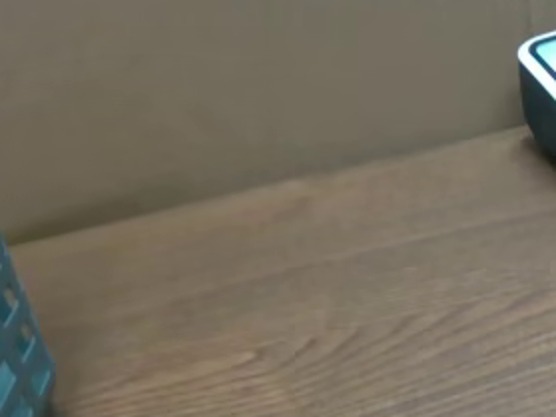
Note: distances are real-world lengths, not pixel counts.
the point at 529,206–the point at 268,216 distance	9 inches.
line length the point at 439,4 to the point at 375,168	6 inches.
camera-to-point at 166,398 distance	16 inches.
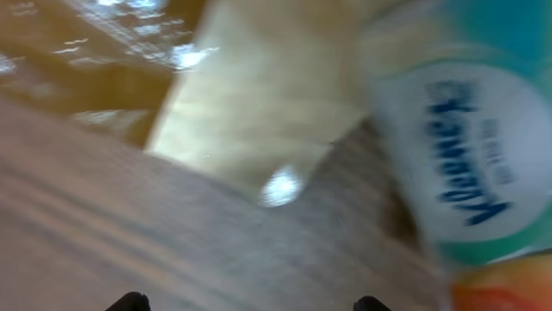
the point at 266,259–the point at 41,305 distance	5 inches.
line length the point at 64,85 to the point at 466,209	4 inches.
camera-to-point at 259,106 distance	4 inches.
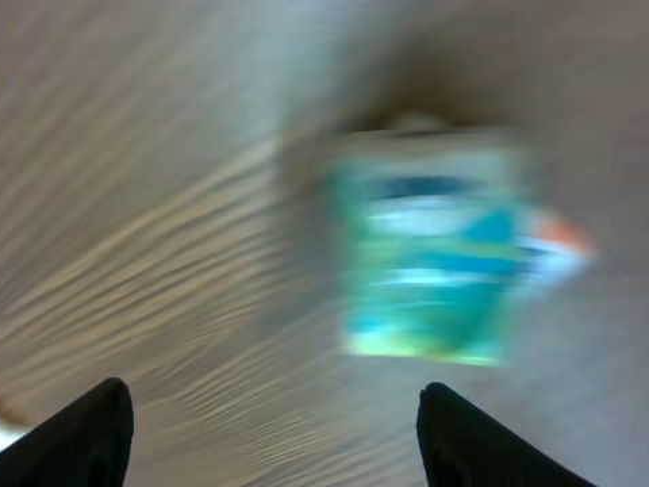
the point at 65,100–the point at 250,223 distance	4 inches.
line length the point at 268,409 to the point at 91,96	7 inches.
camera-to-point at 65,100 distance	7 inches.
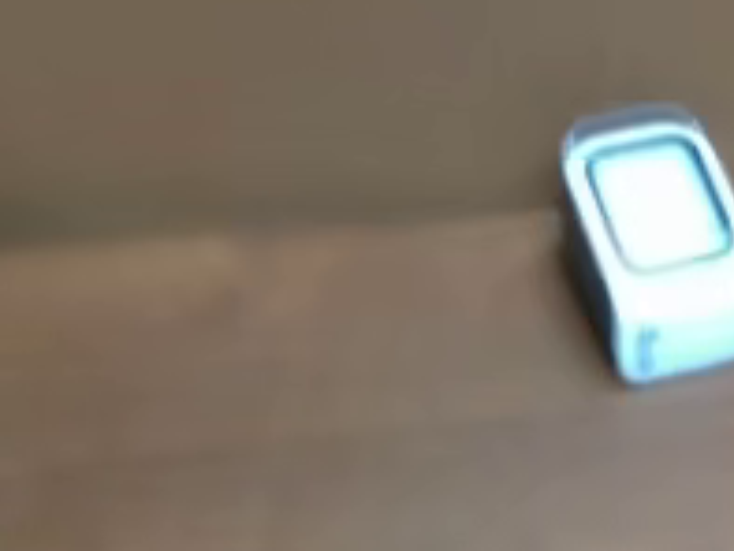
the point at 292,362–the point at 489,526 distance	6 inches.
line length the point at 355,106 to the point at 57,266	8 inches.
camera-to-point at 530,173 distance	30 inches.
